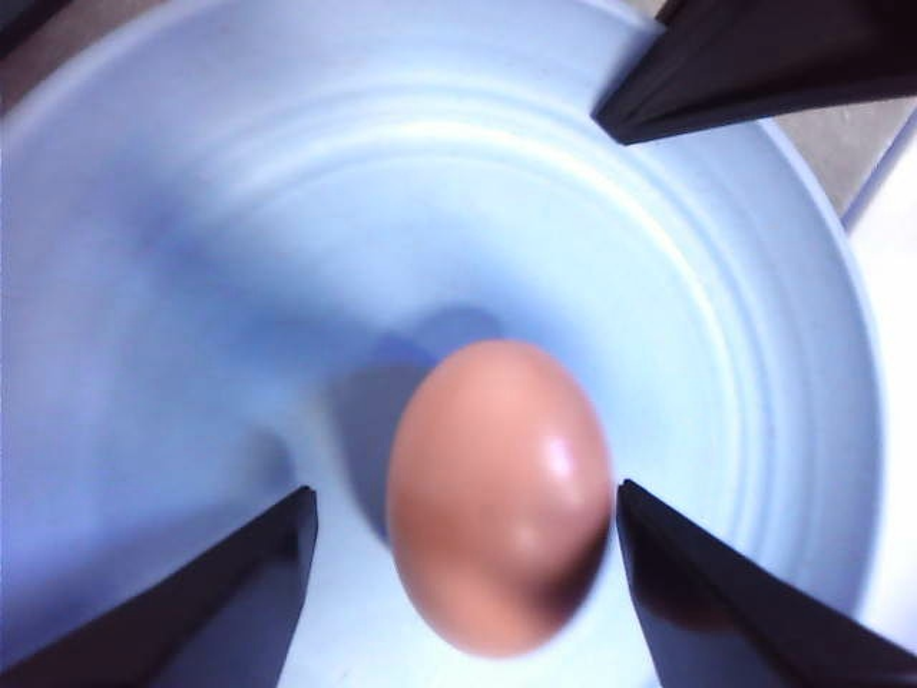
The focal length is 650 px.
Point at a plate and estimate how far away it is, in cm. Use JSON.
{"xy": [278, 201], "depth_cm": 14.7}
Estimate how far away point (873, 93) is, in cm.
12.7
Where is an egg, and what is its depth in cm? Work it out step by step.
Position in the image: (502, 495)
Edge pixels: (499, 340), (499, 655)
Apparent span = 655 - 340 = 315 px
Real span ≈ 5.9 cm
Distance from the camera = focal length * real span / apparent span = 650 * 5.9 / 315 = 12.2 cm
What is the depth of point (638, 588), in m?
0.11
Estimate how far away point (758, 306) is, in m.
0.17
